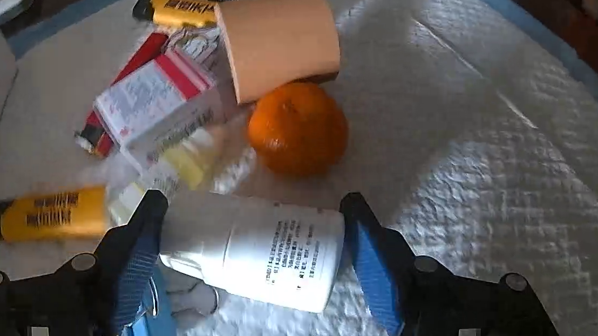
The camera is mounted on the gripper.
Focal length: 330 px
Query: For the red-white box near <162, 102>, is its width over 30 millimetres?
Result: Yes.
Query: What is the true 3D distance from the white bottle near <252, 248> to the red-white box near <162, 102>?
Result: Around 71 millimetres.
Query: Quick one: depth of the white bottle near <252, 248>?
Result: Around 96 millimetres.
